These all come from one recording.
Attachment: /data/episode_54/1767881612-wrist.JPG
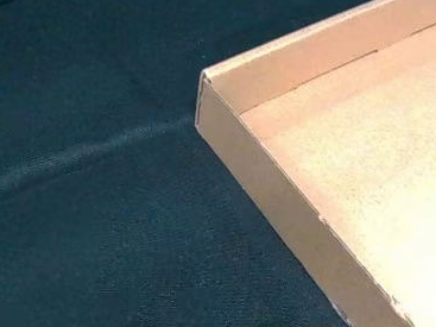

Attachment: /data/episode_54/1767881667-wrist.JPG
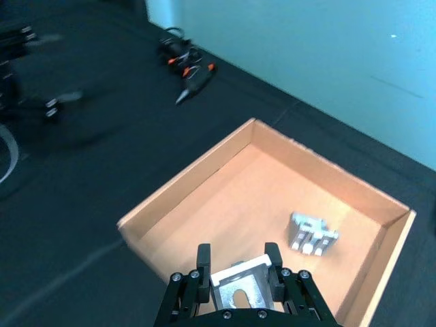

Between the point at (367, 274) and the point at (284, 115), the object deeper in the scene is the point at (284, 115).
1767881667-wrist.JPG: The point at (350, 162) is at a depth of thirty-five centimetres.
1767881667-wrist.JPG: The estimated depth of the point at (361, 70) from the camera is sixty-one centimetres.
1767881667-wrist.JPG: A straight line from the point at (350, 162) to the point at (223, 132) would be seventeen centimetres long.
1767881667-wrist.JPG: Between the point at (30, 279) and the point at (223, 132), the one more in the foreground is the point at (30, 279).
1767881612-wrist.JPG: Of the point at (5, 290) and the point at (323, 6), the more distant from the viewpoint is the point at (323, 6).
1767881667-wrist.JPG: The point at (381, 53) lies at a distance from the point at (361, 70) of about five centimetres.
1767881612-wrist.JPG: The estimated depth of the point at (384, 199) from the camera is twenty-four centimetres.
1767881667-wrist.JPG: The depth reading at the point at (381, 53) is fifty-six centimetres.
